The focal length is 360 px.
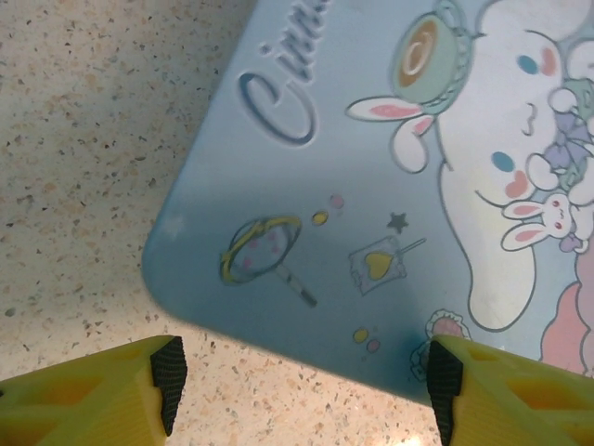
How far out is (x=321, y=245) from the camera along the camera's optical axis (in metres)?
0.088

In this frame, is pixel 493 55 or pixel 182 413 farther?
pixel 182 413

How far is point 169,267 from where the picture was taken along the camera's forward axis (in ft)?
0.266

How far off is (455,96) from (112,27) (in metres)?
0.149

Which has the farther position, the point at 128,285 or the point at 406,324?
the point at 128,285

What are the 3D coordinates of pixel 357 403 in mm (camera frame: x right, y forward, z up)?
(27, 162, -81)

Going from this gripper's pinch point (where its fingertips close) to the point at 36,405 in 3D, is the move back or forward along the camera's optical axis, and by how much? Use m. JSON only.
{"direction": "back", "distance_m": 0.032}

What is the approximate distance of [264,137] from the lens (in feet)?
0.289

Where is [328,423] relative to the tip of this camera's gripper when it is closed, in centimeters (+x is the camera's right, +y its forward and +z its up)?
(1.2, 6.4, -5.4)

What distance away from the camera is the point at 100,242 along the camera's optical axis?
0.481ft

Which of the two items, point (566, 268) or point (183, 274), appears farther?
point (566, 268)

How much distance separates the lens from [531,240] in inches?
4.07

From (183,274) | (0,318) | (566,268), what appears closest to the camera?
(183,274)

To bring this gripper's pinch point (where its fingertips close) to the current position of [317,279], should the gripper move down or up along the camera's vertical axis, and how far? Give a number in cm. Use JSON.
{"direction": "up", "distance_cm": 2.1}

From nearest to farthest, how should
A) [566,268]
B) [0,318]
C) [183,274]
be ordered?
[183,274]
[566,268]
[0,318]

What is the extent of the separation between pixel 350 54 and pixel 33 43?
140mm

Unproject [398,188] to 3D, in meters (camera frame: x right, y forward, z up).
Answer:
(0.027, 0.095, 0.009)

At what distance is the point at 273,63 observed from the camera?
0.298 feet

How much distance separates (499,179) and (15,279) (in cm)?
17.4

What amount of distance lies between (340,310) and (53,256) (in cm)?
12.1

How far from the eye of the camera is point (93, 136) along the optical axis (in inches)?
5.97

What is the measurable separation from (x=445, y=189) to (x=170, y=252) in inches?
2.87

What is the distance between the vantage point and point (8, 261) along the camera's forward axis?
0.454ft

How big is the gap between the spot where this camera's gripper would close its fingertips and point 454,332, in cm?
4.1

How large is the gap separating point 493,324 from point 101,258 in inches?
5.60

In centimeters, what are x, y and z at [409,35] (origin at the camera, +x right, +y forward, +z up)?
(3.2, 10.1, 5.3)

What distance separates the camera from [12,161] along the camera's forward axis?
5.64 inches
